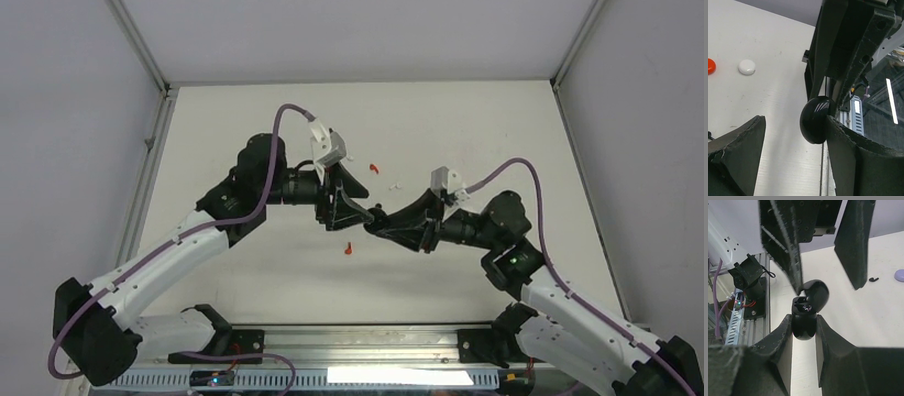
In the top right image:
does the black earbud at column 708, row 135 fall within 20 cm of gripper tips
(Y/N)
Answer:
N
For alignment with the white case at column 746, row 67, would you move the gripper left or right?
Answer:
The white case at column 746, row 67? left.
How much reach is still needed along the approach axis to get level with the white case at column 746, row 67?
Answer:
28 cm ahead.
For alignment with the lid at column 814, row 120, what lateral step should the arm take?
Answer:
2 cm to the right, more or less.
